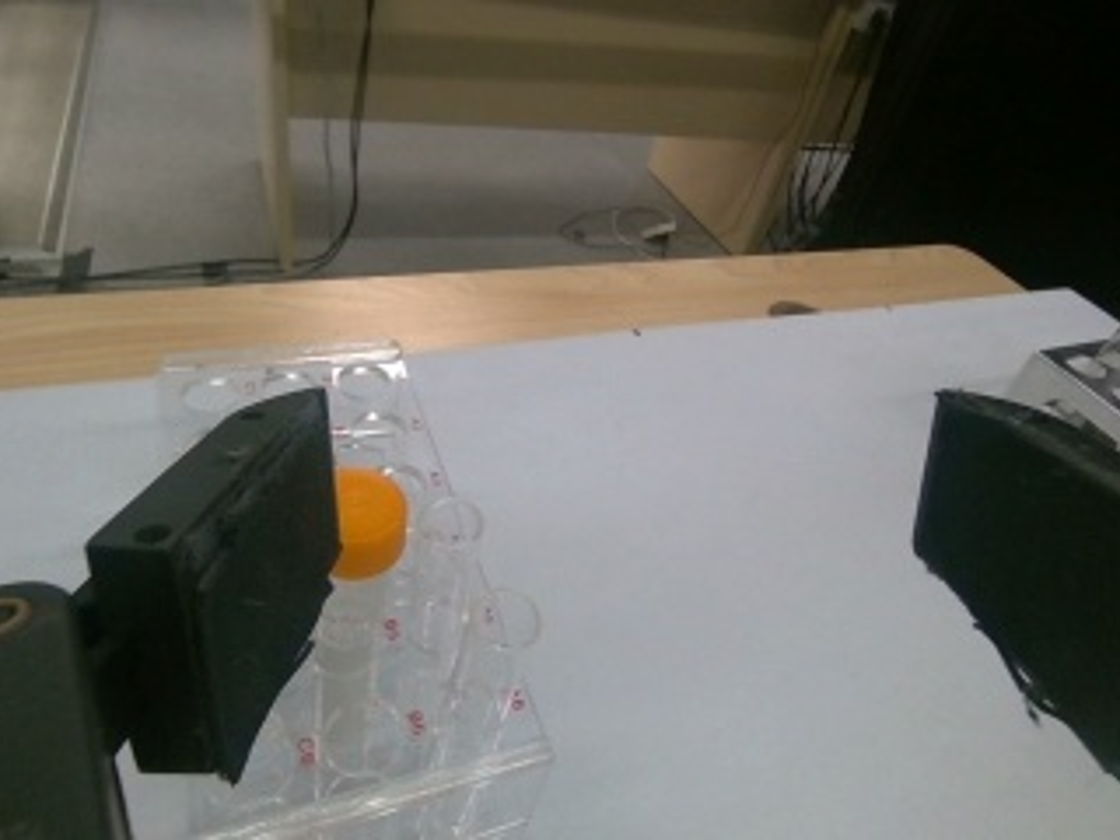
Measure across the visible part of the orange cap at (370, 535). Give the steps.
Real size ≈ 2.1 cm
Edge pixels: (369, 576), (373, 471)
Apparent size = √((373 - 369)² + (576 - 471)²) = 105 px
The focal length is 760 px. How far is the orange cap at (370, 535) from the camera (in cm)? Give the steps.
Distance from the camera = focal length × real size / apparent size = 760 × 2.1 / 105 = 15.2 cm
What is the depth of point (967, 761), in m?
0.269
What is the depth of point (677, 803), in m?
0.239
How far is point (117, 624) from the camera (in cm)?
6.6
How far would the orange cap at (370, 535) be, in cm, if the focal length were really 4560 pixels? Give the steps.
Distance from the camera = focal length × real size / apparent size = 4560 × 2.1 / 105 = 91.2 cm
